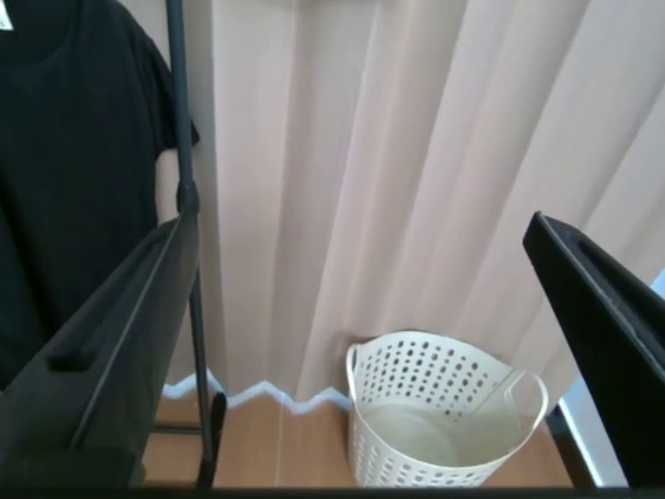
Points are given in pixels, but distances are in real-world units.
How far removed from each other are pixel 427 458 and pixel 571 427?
0.454 meters

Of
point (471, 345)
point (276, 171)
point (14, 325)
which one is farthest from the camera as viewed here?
point (471, 345)

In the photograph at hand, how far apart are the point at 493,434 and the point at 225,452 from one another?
0.697 m

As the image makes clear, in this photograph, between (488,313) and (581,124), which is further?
(488,313)

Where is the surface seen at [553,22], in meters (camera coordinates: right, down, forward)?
(0.340, -0.349, 0.678)

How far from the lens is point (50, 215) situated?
0.695 metres

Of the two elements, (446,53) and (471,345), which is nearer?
(446,53)

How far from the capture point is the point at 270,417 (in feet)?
4.124

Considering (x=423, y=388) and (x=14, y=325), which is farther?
(x=423, y=388)

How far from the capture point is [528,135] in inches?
31.31

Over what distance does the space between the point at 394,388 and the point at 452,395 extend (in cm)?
16.4

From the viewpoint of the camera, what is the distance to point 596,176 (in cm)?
84.7

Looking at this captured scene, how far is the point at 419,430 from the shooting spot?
1282 millimetres

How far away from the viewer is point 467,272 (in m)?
1.013

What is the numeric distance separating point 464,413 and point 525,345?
25.4 centimetres

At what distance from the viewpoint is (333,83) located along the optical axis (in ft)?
2.427

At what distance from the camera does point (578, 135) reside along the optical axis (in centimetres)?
79.5

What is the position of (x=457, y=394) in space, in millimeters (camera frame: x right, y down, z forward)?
(351, 406, 1239)

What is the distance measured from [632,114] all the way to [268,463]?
44.22 inches

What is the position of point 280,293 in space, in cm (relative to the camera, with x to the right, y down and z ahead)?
(-12.7, 10.7, 108.4)

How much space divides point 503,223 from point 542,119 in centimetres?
22.7

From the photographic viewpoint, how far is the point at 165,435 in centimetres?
117.6

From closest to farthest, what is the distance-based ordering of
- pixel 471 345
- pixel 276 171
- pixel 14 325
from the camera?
1. pixel 14 325
2. pixel 276 171
3. pixel 471 345
